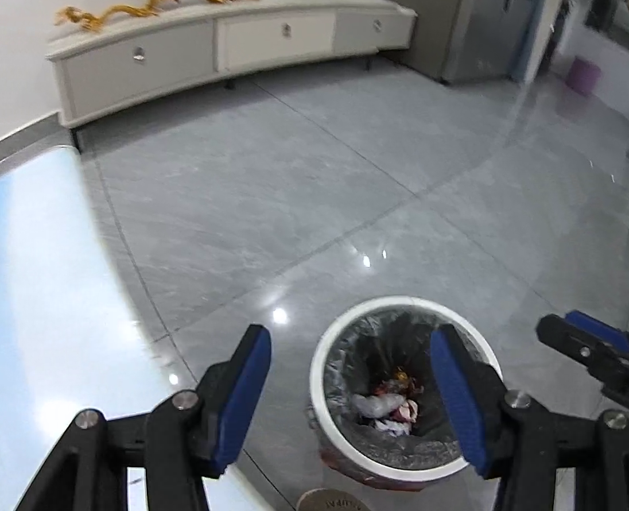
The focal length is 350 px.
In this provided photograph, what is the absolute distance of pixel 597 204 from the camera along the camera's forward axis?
1.173m

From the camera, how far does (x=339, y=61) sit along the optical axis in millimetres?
1818

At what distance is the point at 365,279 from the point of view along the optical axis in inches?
32.50

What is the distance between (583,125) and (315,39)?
6.480 feet

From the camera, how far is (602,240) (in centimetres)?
101.4

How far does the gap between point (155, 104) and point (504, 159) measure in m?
1.522

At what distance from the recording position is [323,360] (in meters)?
0.408

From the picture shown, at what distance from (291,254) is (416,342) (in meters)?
0.449

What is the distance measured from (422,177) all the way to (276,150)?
50.1 centimetres

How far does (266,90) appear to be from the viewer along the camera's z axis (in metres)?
1.466

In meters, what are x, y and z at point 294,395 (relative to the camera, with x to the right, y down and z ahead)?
(-0.043, 0.264, 0.632)

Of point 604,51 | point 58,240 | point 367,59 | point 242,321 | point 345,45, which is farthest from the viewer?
point 604,51

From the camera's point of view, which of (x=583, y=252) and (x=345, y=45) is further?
(x=345, y=45)

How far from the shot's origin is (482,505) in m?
0.485

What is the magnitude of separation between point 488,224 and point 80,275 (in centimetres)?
105.9

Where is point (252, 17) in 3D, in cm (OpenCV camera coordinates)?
(-27.1, -93.3, 115.4)

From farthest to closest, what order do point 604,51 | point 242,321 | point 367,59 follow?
1. point 604,51
2. point 367,59
3. point 242,321

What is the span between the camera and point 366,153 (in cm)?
118.8

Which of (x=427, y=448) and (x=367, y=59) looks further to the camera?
(x=367, y=59)

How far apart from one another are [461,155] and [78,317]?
135.8 centimetres

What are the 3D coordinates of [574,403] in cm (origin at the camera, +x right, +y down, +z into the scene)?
(60.4, 36.6, 61.4)

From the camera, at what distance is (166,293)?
2.475 feet

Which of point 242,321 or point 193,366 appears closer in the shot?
point 193,366
